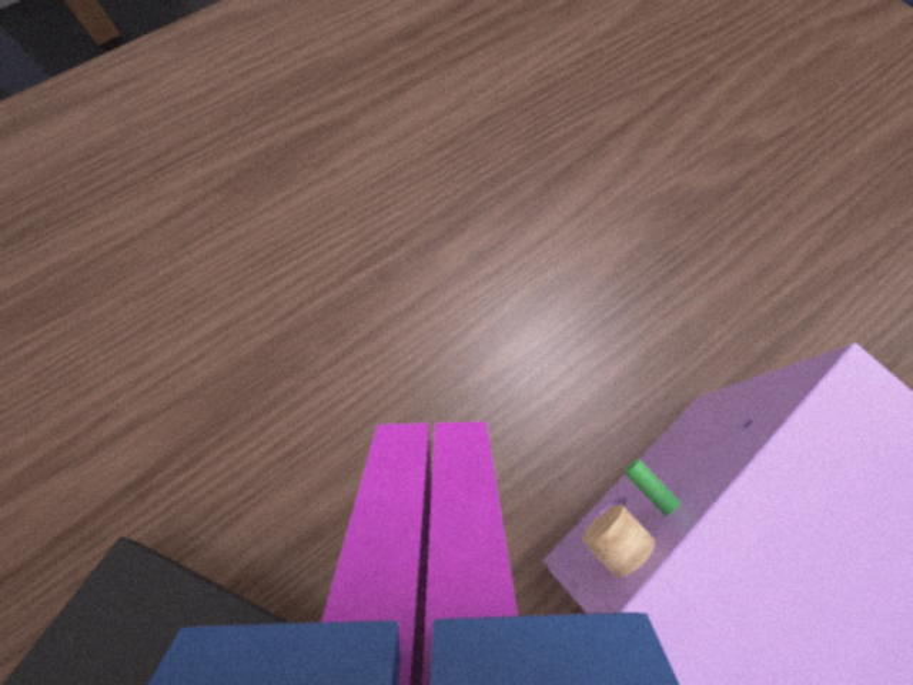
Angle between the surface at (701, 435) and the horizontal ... 90°
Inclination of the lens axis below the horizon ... 73°
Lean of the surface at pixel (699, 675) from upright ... 90°
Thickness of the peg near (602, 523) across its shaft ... 15 mm
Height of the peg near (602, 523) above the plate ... 12 mm
